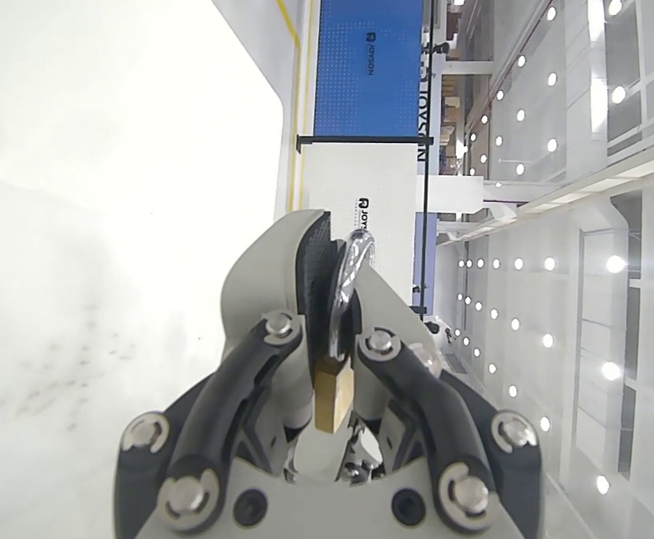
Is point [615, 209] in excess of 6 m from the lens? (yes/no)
No
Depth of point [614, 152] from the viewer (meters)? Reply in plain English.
The estimated depth of point [614, 152] from the camera is 4.11 m.
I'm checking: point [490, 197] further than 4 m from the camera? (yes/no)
Yes
